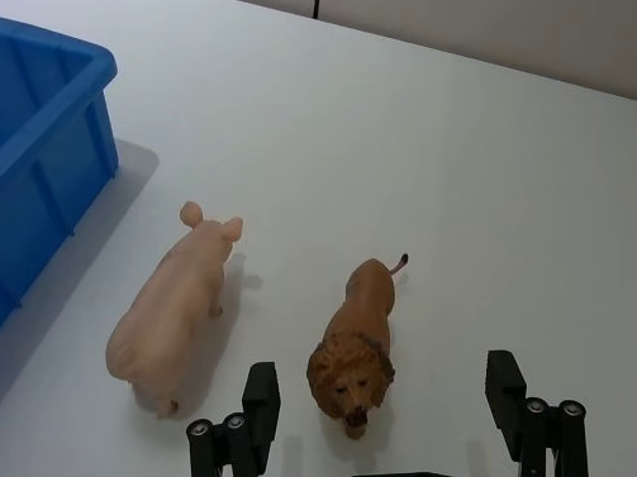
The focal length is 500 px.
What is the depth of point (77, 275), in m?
0.251
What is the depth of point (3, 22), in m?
0.252
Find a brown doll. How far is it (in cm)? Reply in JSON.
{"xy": [364, 319], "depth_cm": 20.2}
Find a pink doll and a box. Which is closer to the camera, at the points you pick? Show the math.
Pink doll: pixel (175, 304), depth ≈ 19.9 cm
Box: pixel (42, 70), depth ≈ 25.9 cm
Comparison: 19.9 < 25.9
Answer: pink doll
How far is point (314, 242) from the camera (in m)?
0.293
